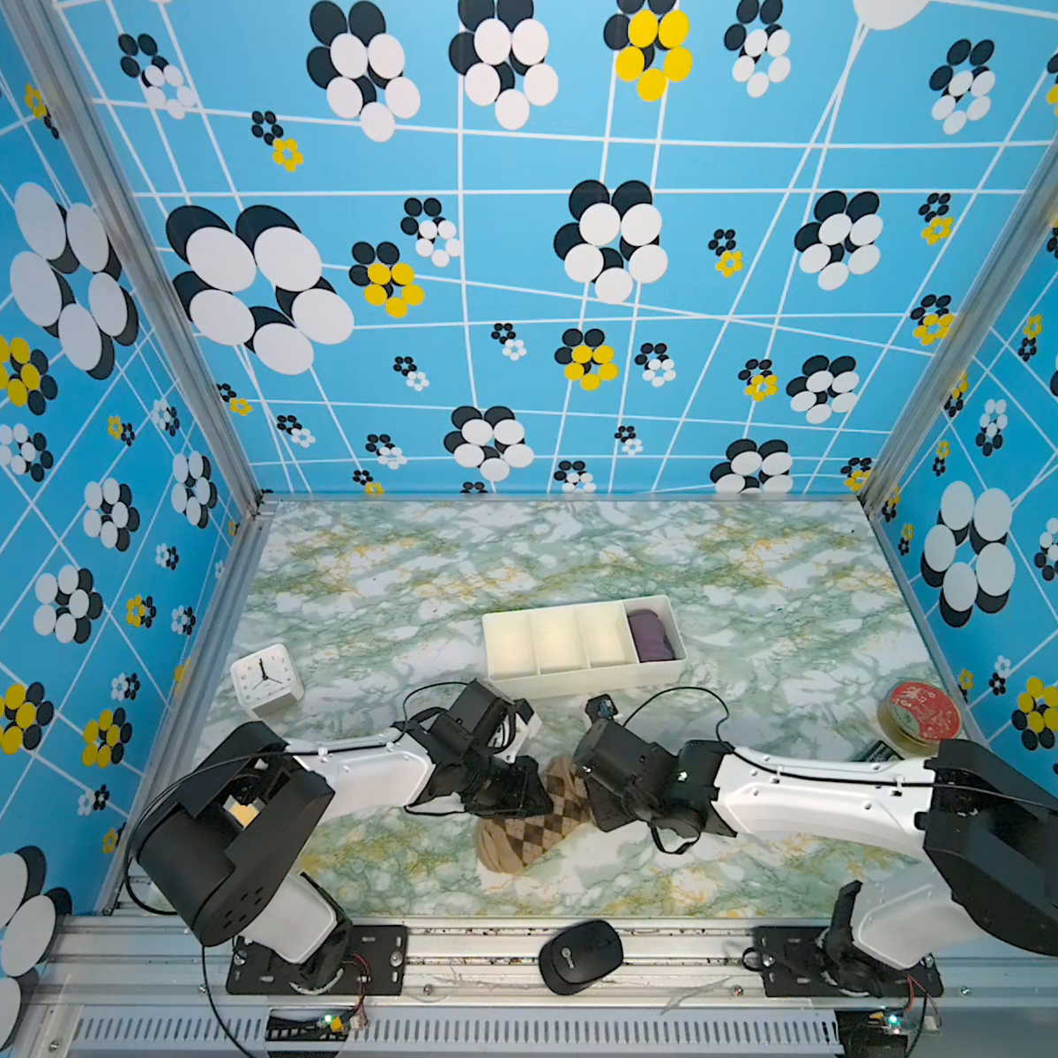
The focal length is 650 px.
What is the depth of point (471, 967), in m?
0.762
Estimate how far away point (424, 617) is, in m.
1.064
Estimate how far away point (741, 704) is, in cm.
96.4
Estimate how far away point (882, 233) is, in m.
0.891
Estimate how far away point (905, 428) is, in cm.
110.8
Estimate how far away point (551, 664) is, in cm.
99.7
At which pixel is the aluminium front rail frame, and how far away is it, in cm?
(108, 987), 73.8 cm
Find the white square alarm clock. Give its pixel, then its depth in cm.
(267, 681), 95.1 cm
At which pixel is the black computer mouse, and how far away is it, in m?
(572, 957), 0.729 m
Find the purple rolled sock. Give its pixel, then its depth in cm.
(650, 636), 97.0 cm
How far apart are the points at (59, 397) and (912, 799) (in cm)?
94.9
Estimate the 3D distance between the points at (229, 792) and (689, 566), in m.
0.820
